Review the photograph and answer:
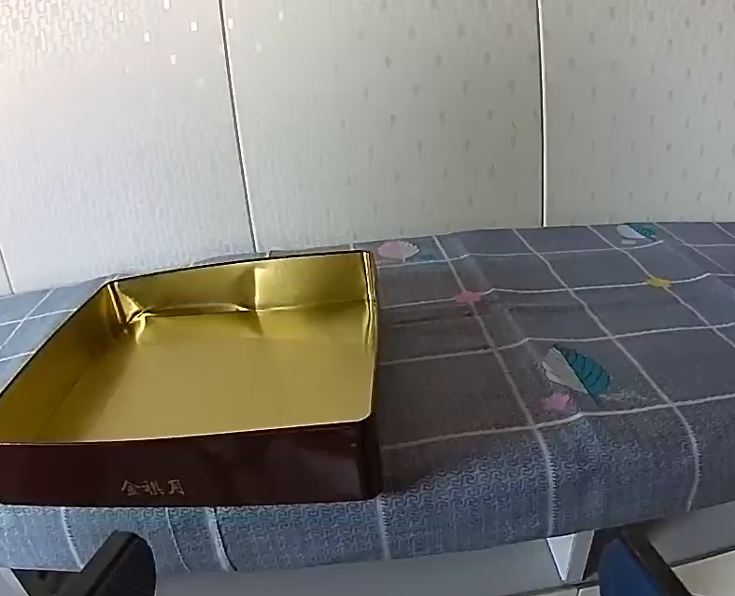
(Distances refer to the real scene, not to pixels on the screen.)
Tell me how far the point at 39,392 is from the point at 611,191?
0.742 metres

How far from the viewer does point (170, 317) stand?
0.582 m

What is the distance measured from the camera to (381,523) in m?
0.325

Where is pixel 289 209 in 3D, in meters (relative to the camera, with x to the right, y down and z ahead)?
(-0.102, -0.118, 0.755)

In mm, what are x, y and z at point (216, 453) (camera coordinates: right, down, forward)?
(-82, 83, 296)

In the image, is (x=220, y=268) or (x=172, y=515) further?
(x=220, y=268)

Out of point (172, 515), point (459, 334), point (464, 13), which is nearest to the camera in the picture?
point (172, 515)

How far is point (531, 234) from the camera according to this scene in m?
0.716

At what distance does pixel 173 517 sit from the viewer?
1.059 ft

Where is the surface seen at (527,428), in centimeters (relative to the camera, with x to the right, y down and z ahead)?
(10.3, 8.3, 35.6)

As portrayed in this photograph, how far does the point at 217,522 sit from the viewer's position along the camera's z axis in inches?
12.76

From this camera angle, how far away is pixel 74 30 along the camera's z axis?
0.643 metres

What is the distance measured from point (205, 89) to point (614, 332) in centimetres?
56.1

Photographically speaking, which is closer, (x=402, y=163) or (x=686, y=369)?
(x=686, y=369)

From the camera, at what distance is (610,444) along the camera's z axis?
33.2cm

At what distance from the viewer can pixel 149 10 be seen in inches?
25.39

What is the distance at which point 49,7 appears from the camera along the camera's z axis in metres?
0.626

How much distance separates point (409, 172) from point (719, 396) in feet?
1.613

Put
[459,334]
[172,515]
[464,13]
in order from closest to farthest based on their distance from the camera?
[172,515]
[459,334]
[464,13]

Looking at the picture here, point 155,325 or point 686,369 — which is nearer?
point 686,369

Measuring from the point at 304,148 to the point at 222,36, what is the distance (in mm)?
185

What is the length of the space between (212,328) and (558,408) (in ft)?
1.098

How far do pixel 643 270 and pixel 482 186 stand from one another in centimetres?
25.4
